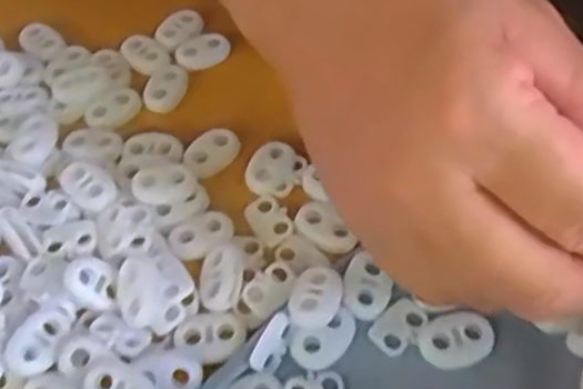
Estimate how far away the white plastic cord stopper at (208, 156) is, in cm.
27.5
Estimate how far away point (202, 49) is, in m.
0.30
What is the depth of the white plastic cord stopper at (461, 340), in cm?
22.7
